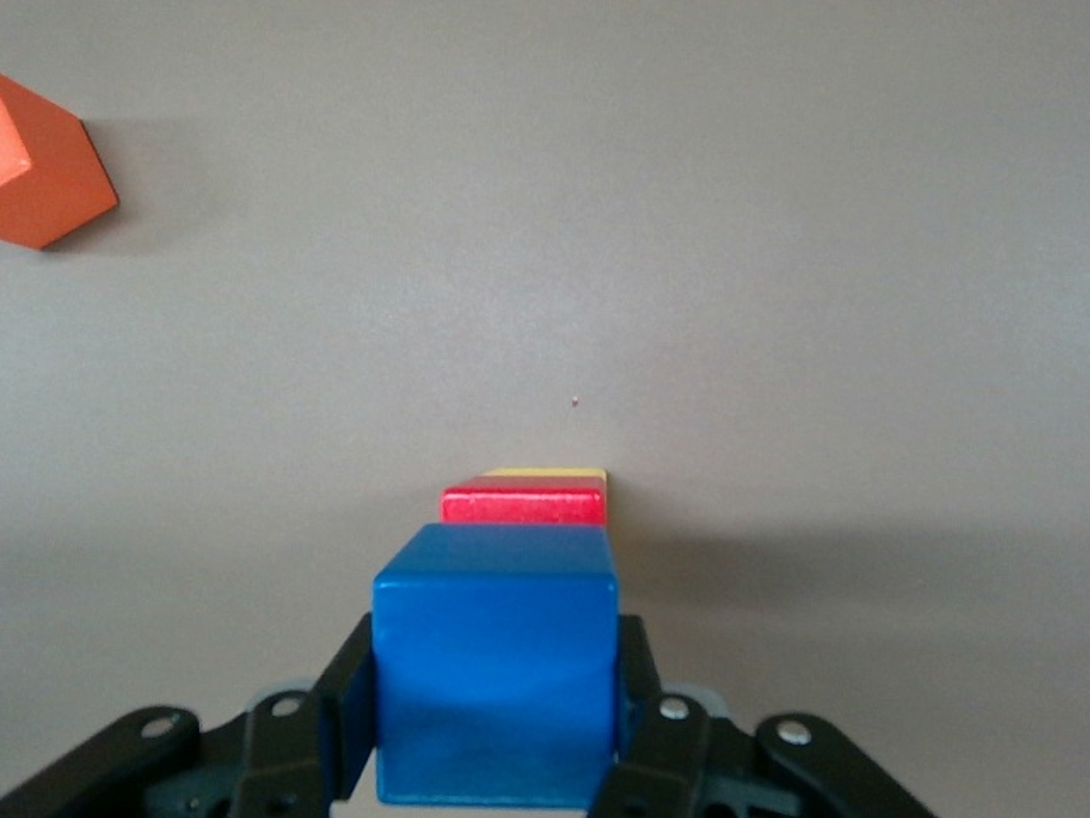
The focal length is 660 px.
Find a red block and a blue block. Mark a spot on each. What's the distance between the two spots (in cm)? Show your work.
Red block: pixel (489, 498), depth ~ 19.5 cm
Blue block: pixel (494, 621), depth ~ 13.7 cm
Gap in the image plane ~ 1.9 cm
Depth gap = 19.5 - 13.7 = 5.8 cm
Straight-line distance = sqrt(gap in the image plane**2 + depth gap**2) = sqrt(1.9**2 + 5.8**2) = 6.1 cm
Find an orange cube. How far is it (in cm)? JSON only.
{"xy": [55, 183], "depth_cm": 28.6}
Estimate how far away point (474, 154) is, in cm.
30.0
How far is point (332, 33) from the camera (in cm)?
30.9
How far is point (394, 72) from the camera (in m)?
0.305
